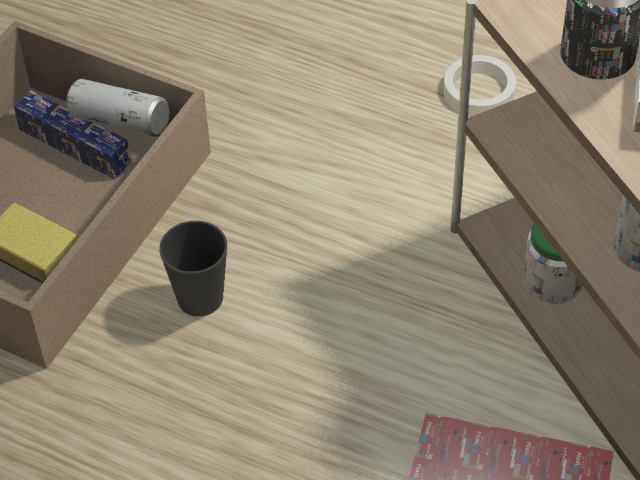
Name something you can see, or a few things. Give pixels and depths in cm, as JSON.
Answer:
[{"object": "box", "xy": [73, 135], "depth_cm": 206.5}, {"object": "can", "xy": [117, 107], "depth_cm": 201.7}]

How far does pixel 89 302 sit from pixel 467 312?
0.473 m

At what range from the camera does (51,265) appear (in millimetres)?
1951

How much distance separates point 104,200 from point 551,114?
1.992 ft

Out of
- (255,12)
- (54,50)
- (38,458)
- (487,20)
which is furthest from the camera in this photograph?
(255,12)

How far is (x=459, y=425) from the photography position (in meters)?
1.804

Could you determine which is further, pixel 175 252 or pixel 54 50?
pixel 54 50

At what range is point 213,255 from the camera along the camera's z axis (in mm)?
1927

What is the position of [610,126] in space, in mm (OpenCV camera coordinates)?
(297, -116, 1581)

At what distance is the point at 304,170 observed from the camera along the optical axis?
208.5cm

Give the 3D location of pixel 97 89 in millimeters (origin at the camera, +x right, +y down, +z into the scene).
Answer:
(-294, -199, 2038)

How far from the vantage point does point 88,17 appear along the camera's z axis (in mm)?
2285

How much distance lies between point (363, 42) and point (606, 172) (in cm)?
74.9

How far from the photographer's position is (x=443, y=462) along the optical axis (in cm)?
177.4

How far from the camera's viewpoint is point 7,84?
6.997ft

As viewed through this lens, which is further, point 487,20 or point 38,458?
point 38,458

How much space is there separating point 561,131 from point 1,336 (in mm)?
721

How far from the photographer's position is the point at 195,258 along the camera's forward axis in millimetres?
1939
